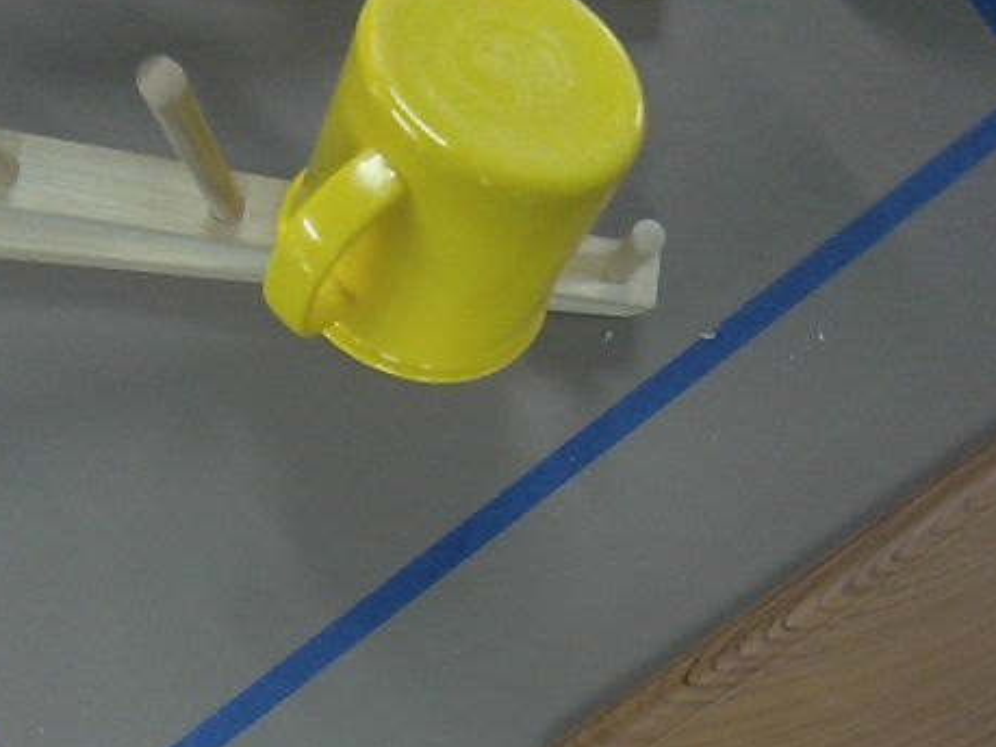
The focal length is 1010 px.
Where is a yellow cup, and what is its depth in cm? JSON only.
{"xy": [484, 122], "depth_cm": 20.4}
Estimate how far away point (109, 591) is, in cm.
31.6
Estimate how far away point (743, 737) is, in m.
0.306
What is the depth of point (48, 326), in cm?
31.4
